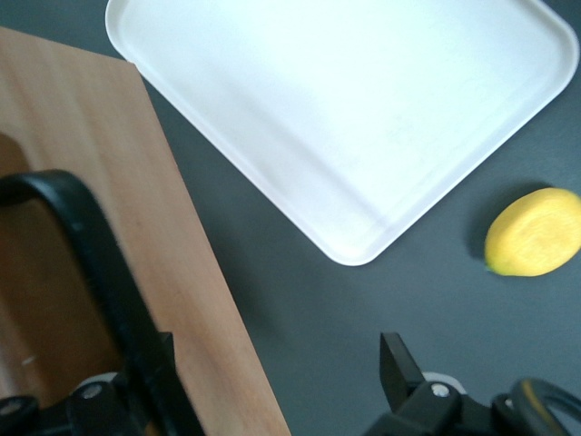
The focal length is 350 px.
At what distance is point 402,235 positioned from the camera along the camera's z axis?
34.4 centimetres

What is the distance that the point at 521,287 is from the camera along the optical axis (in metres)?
0.324

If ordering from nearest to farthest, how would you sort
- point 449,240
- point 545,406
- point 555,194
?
point 545,406, point 555,194, point 449,240

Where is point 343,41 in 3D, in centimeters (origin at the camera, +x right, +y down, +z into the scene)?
(4.4, -16.0, 31.4)

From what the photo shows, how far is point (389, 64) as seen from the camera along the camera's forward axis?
308 millimetres

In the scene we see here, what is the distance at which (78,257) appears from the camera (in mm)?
100

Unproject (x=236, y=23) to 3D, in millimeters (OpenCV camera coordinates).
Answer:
(-57, -190, 337)

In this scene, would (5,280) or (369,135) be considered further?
(369,135)

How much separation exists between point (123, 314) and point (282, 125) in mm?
276

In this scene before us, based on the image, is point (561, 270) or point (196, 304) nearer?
point (196, 304)

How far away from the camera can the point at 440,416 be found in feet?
0.276

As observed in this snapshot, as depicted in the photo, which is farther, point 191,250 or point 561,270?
point 561,270

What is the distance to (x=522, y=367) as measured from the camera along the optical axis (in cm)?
34.2

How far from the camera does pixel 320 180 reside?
1.155ft

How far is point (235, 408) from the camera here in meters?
0.189

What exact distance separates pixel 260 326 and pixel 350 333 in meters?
0.108

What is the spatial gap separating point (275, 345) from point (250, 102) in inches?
11.07

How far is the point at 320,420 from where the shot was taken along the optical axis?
0.431 metres

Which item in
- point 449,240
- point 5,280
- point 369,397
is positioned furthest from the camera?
point 369,397

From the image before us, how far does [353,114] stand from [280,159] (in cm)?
8.5

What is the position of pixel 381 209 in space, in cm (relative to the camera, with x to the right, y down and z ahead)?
(8.5, -0.9, 34.1)

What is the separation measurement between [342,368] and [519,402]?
34.1 centimetres

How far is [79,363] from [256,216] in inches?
10.28
